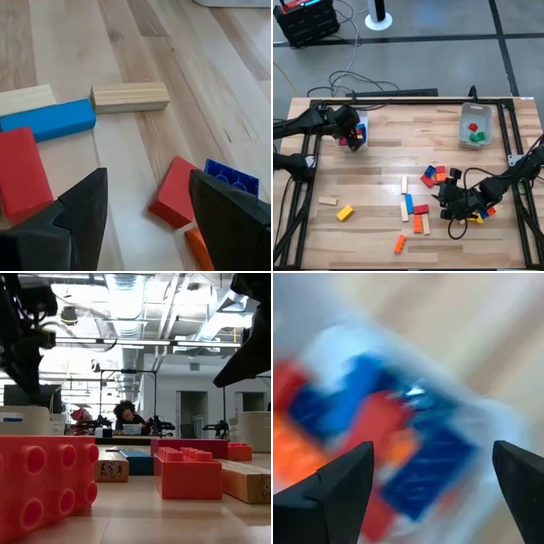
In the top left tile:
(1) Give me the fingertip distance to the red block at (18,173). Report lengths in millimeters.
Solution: Something like 97 mm.
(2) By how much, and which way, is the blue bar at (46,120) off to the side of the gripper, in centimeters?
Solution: Estimate: 7.8 cm left.
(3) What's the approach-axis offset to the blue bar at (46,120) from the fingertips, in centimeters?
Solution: Estimated 9.9 cm.
